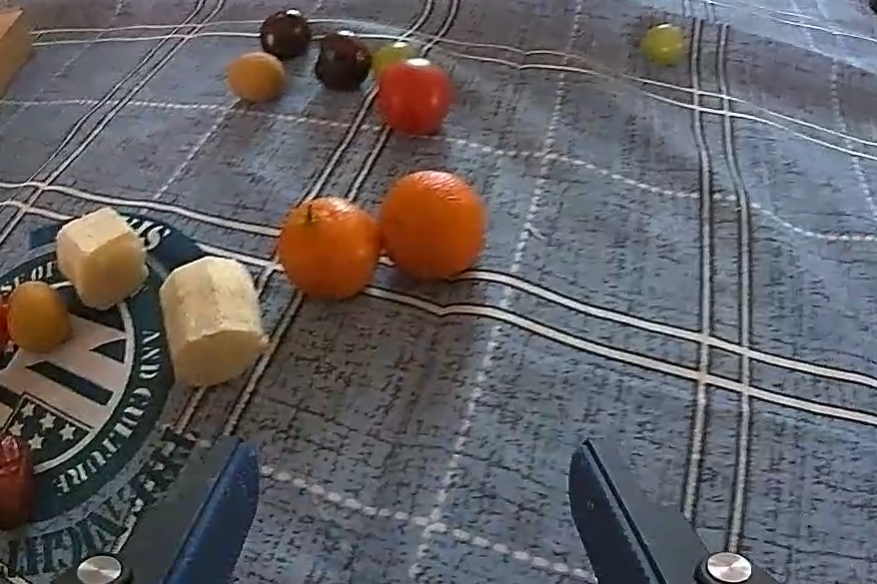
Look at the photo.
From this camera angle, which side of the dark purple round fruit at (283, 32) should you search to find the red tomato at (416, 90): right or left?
Right

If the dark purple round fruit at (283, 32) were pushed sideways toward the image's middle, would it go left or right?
Right

